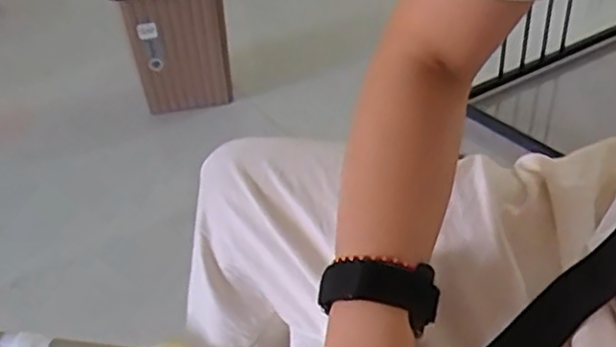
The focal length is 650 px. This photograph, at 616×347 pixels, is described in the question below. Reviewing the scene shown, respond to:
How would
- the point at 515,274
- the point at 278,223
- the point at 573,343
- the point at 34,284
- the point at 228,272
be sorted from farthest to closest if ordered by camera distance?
1. the point at 34,284
2. the point at 228,272
3. the point at 278,223
4. the point at 515,274
5. the point at 573,343

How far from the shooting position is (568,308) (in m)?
0.361

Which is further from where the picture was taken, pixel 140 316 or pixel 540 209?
pixel 140 316

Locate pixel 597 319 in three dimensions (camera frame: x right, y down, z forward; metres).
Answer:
(0.155, 0.078, 0.353)

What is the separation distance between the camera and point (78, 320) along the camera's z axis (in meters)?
1.185

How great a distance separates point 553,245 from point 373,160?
0.125m

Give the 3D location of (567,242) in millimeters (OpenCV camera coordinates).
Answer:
(153, 41, 389)

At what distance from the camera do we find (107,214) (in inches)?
58.48

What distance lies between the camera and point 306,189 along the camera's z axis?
0.501 m

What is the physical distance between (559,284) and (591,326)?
0.030m

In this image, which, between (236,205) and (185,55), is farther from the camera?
(185,55)

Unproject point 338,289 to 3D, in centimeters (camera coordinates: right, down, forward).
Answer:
(1.6, 6.1, 34.8)

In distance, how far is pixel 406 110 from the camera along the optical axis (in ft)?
1.190

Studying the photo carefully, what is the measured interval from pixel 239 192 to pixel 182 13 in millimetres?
999

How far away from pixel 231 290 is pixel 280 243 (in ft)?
0.401

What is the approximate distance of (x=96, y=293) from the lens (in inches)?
47.62

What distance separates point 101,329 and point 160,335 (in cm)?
11.5

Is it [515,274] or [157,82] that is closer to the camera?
[515,274]

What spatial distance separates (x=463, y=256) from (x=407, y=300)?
0.098 m

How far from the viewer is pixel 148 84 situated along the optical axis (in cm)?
148.9

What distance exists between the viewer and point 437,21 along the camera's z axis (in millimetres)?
358

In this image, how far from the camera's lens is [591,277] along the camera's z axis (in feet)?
1.189

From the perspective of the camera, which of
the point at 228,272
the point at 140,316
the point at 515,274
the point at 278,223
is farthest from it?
the point at 140,316
